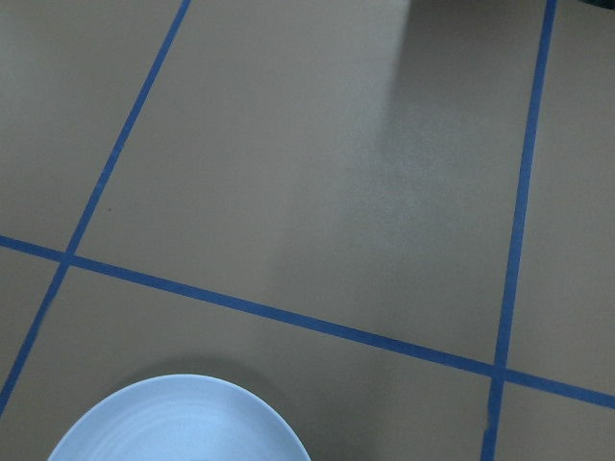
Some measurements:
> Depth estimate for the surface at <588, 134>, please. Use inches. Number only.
16.7
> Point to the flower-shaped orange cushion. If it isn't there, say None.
None
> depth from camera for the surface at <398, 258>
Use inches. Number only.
15.7
